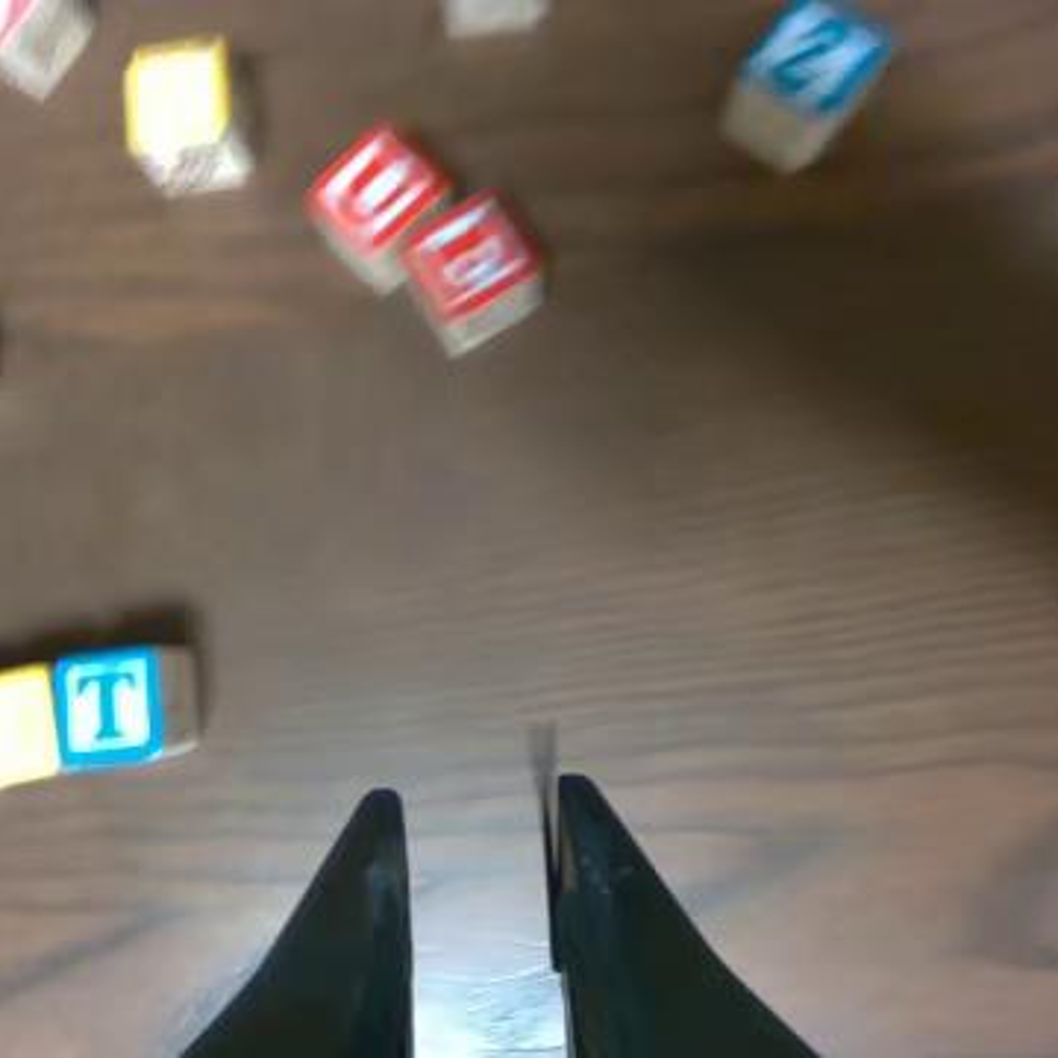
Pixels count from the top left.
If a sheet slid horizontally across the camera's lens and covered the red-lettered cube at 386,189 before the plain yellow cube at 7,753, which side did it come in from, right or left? right
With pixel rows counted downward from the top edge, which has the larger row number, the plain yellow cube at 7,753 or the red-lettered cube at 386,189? the plain yellow cube
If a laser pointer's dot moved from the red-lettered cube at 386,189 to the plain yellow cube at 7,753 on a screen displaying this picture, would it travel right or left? left
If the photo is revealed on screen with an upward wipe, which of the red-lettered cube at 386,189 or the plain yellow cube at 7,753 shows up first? the plain yellow cube
